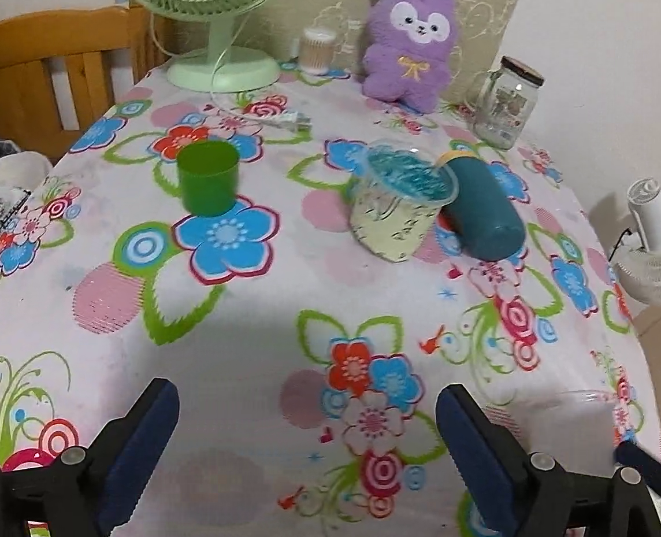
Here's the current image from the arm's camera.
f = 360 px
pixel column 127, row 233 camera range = 0.26 m
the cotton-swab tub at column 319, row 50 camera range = 0.49 m
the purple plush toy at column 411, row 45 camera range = 0.43 m
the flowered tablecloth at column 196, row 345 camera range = 0.21 m
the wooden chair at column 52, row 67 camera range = 0.48 m
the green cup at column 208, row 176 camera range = 0.25 m
